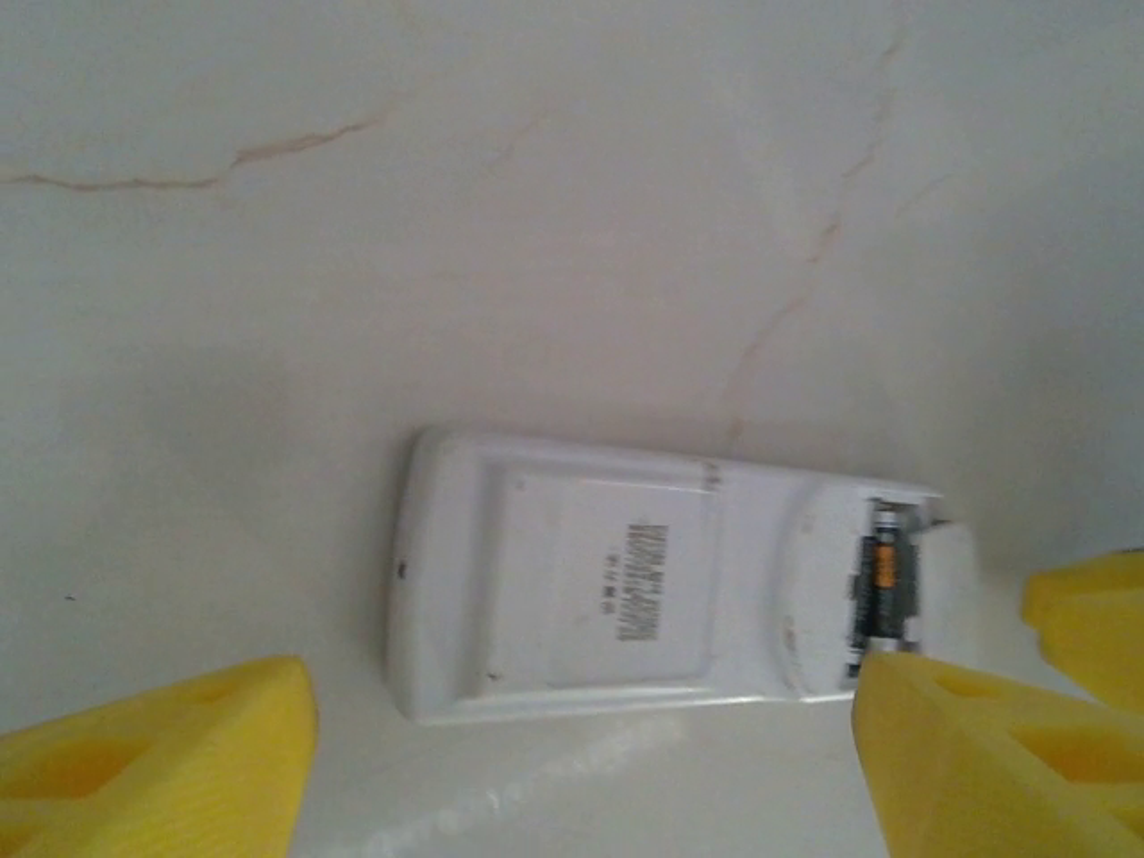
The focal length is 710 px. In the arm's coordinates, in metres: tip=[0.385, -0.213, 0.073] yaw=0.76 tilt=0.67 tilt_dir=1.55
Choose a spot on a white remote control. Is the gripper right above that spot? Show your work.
White remote control: pixel (608, 580)
Where the gripper would land: (484, 626)
Error right in the image ≈ 0.025 m
Error up in the image ≈ 0.005 m
Image right, in the arm's axes = (cos(yaw), sin(yaw)) = (cos(0.76), sin(0.76)) = (0.725, 0.689)
Image up, in the arm's axes = (-sin(yaw), cos(yaw)) = (-0.689, 0.725)
Move = error right · image right + error up · image up = 0.025 · (0.725, 0.689) + 0.005 · (-0.689, 0.725) = (0.015, 0.021) m
Goal = tip + move = (0.385, -0.213) + (0.015, 0.021) = (0.400, -0.192) m
Length of the move = √(0.015² + 0.021²) = 0.026 m
Lined up (within 0.02 m)? 0.026 ≥ 0.02, so no
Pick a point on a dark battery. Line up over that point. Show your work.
Dark battery: pixel (880, 592)
Where the gripper would land: (484, 626)
Error right in the image ≈ 0.104 m
Error up in the image ≈ -0.007 m (as if seen from straight overhead; perspective puts the point's pixel above the landing spot)
Image right, in the arm's axes = (cos(yaw), sin(yaw)) = (cos(0.76), sin(0.76)) = (0.725, 0.689)
Image up, in the arm's axes = (-sin(yaw), cos(yaw)) = (-0.689, 0.725)
Move = error right · image right + error up · image up = 0.104 · (0.725, 0.689) + (-0.007) · (-0.689, 0.725) = (0.080, 0.067) m
Goal = tip + move = (0.385, -0.213) + (0.080, 0.067) = (0.465, -0.146) m
Length of the move = √(0.080² + 0.067²) = 0.104 m
Already lined up (within 0.02 m)? 0.104 ≥ 0.02, so no
